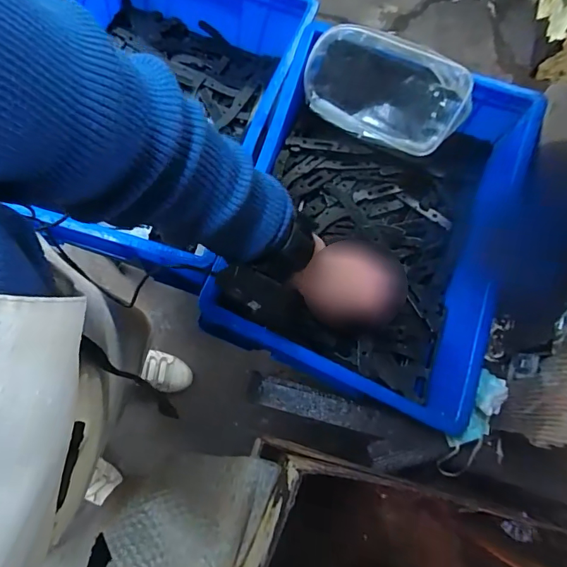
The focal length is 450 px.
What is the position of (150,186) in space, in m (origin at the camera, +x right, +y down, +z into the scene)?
(-0.085, -0.061, 0.274)

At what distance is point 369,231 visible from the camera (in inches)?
23.40

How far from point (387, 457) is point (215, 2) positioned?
2.068 ft

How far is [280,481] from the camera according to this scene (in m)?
0.459

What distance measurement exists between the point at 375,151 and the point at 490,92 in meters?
0.146

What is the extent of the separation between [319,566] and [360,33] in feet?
1.986

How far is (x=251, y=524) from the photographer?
0.455 m

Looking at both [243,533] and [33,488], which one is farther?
[243,533]

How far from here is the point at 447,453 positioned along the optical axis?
0.539 m

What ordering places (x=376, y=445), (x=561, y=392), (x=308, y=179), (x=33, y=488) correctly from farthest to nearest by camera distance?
(x=308, y=179)
(x=376, y=445)
(x=561, y=392)
(x=33, y=488)

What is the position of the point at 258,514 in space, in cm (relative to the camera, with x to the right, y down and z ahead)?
(-2.8, 23.0, 45.6)

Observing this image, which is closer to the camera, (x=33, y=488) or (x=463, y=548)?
(x=33, y=488)

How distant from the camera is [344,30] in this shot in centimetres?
54.8

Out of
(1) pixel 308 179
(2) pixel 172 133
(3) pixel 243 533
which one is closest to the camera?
(2) pixel 172 133

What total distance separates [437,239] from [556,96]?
0.665 ft

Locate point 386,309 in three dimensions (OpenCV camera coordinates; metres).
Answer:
(0.113, 0.029, 0.535)

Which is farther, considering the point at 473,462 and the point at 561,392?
the point at 473,462

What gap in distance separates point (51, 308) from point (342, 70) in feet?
1.693

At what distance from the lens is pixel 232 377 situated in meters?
1.193

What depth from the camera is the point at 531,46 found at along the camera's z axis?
1.704m

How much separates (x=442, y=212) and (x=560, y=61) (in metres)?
0.389

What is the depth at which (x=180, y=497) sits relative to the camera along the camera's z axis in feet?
1.660

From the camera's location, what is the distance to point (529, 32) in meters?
1.684
